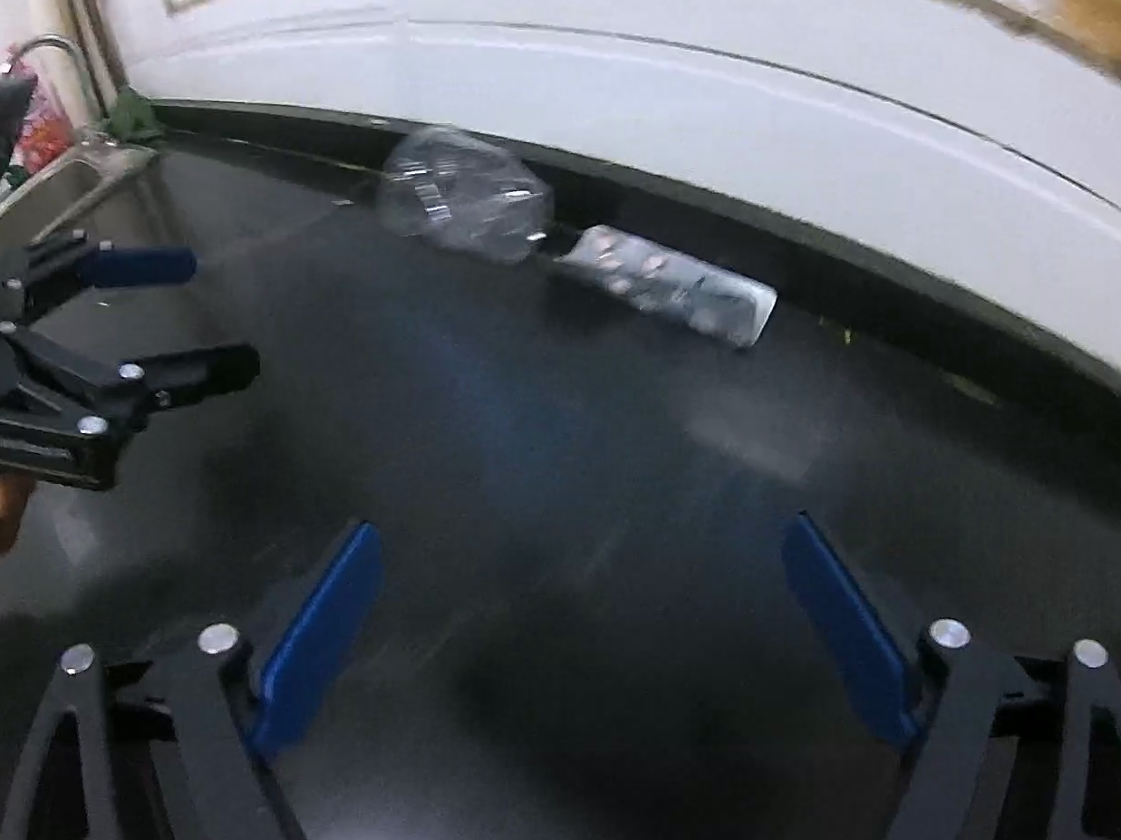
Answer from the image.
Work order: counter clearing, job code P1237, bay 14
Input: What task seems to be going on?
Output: A two-armed robot seems to be about to clear items off a counter.
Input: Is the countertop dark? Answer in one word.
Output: Yes
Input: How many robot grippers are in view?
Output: Two grippers
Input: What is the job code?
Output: P1237
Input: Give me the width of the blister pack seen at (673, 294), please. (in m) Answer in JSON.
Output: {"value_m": 0.032}
